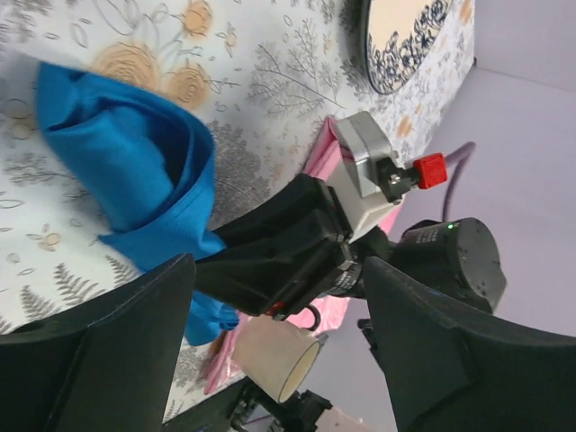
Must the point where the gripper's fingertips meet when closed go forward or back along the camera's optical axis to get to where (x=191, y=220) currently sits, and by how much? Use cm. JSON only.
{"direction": "forward", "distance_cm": 4.8}

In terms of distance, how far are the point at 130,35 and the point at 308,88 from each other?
17.5 centimetres

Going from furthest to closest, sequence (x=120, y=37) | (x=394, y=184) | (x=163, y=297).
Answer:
(x=394, y=184), (x=120, y=37), (x=163, y=297)

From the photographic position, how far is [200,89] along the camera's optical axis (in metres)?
0.221

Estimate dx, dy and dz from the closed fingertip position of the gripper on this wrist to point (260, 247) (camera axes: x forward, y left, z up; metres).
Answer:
(0.088, 0.012, -0.001)

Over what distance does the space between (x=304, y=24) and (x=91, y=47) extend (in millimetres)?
167

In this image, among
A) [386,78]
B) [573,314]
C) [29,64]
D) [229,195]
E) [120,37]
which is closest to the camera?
[29,64]

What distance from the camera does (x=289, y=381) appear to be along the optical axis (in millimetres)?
417

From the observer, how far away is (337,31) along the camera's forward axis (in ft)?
1.010

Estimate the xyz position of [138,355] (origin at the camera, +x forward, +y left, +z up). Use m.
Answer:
(0.092, 0.038, -0.036)

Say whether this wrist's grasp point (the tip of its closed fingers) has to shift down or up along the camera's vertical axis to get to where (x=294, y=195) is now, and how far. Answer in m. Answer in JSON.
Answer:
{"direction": "up", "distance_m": 0.034}

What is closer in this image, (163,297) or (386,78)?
(163,297)

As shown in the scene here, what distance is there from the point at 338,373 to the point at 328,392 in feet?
0.195

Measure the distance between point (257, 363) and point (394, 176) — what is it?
1.010 ft

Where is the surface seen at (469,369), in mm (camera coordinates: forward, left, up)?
(65, -35, -28)

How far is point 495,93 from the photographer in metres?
0.781

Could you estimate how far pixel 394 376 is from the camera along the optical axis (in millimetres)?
107

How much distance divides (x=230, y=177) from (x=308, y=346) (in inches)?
9.43

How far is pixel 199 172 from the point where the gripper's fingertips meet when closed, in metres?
0.076

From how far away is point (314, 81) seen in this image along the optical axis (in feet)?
1.040

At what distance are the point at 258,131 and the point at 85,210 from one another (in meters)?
0.146

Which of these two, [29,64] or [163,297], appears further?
[29,64]

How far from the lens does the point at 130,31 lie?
17.1 cm

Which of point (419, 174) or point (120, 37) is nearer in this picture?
point (120, 37)

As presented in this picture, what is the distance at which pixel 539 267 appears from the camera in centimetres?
71.7

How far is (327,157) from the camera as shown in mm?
367

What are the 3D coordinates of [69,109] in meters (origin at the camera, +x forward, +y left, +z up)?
(0.153, 0.092, 0.048)
